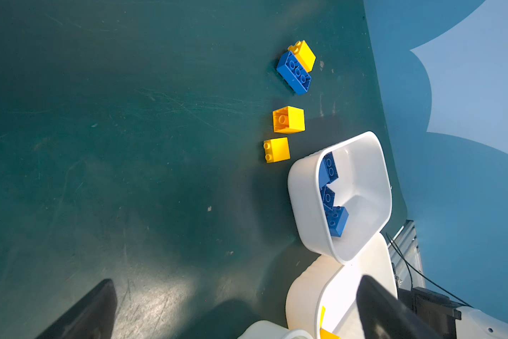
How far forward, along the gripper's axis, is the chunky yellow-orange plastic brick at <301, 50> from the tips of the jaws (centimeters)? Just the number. 34.9
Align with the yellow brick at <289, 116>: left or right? right
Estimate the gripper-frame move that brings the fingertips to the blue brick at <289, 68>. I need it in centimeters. right 8.8, up 2.2 and forward 32.7
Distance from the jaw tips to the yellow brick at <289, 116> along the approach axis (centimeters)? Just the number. 27.6
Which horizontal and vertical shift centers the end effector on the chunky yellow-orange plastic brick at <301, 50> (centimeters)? right 11.0 and up 4.4
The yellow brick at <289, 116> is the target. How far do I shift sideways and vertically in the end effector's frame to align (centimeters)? right 8.3 and down 3.6
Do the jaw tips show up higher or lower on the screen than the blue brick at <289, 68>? lower
